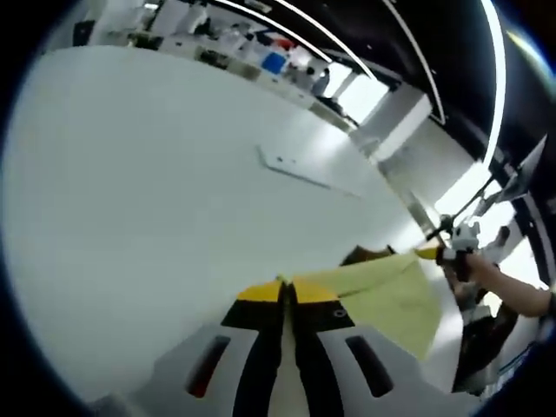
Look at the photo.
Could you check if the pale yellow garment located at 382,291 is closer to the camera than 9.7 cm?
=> no
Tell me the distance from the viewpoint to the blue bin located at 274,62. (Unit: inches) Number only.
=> 64.9
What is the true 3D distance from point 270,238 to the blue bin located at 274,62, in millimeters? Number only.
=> 2214
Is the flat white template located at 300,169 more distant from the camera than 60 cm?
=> no
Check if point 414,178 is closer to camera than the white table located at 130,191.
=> no
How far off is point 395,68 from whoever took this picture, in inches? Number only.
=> 113.1
